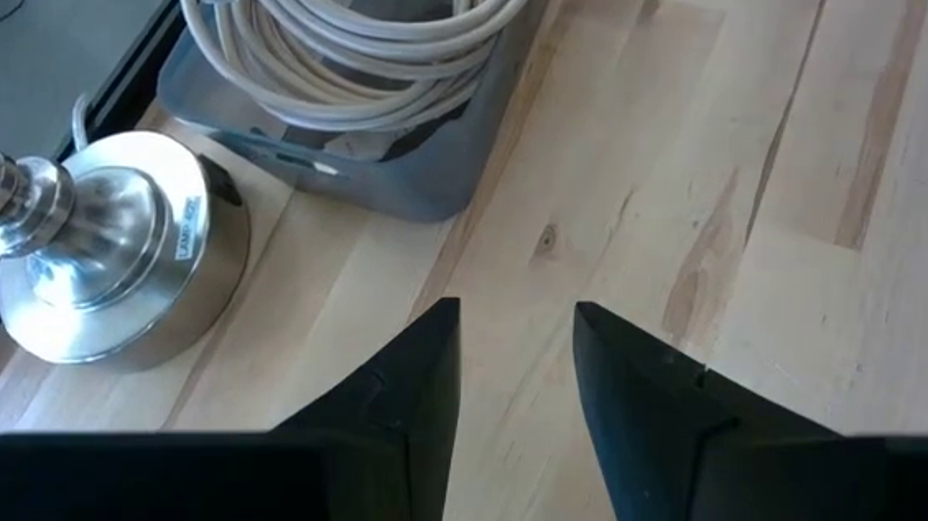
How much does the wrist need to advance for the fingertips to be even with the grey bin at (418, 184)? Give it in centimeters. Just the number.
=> 13.2
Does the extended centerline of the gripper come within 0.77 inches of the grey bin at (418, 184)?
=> no
